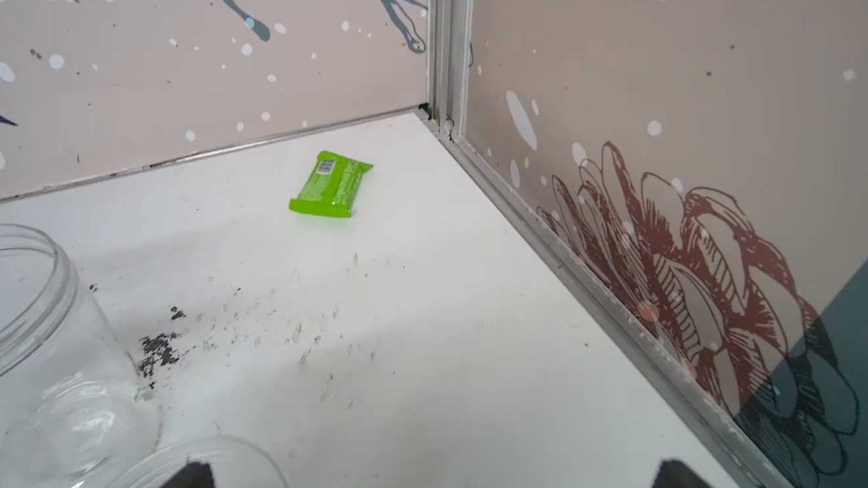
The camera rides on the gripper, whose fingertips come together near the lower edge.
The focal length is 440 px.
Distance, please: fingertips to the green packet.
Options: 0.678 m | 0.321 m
0.321 m
